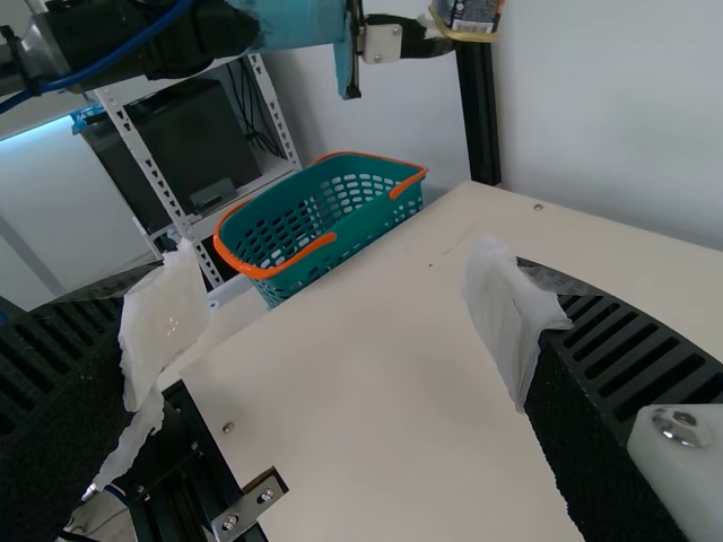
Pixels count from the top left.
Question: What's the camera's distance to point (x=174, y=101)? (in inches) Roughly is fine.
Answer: 45 inches.

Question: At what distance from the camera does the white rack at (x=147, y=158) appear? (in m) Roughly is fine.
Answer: 1.11 meters.

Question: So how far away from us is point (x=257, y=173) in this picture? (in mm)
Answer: 1327 millimeters.

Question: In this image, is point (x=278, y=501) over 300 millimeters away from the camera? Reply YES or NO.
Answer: YES.

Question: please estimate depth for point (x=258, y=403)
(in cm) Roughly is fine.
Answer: 56 centimeters.

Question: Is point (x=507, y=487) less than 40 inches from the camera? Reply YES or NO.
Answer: YES.

